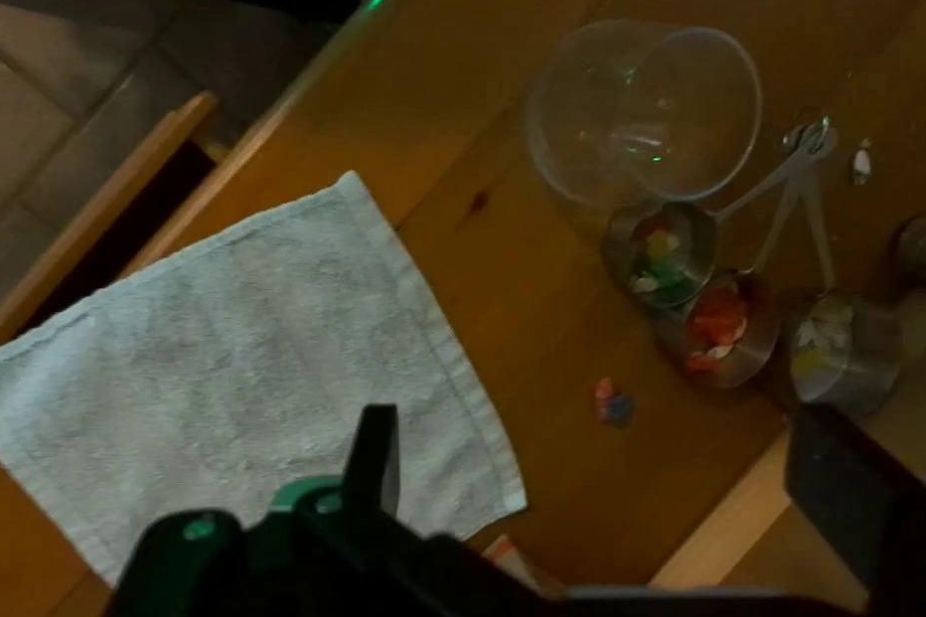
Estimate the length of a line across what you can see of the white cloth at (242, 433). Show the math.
Physical span ≈ 23.1 cm
Endpoints: (58, 524), (450, 331)
Span in the image = √((450 - 58)² + (524 - 331)²) = 437 px
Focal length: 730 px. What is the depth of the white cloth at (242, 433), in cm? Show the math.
Depth = focal length · physical span / span in the image = 730 · 23.1 / 437 = 38.6 cm
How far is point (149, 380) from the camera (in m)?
0.374
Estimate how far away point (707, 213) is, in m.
0.422
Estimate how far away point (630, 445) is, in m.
0.483
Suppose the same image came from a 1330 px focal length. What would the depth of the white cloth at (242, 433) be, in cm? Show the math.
Depth = focal length · physical span / span in the image = 1330 · 23.1 / 437 = 70.3 cm
